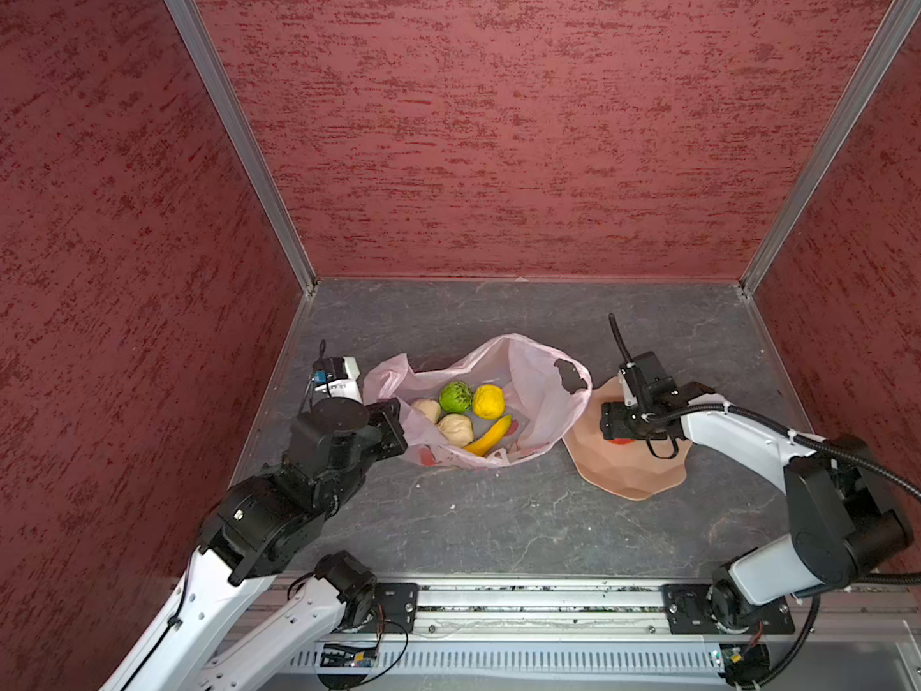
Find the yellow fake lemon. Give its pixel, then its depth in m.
(488, 400), 0.945 m
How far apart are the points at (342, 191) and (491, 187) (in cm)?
34.2
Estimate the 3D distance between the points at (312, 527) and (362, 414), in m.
0.117
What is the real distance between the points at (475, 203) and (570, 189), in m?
0.221
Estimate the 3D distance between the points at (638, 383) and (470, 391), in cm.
37.9
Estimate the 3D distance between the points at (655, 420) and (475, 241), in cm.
67.2
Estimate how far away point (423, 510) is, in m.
0.867
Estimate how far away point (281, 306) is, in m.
1.149
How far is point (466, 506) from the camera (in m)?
0.867
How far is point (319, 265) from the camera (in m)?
1.246
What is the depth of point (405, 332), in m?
1.135
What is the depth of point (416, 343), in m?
1.104
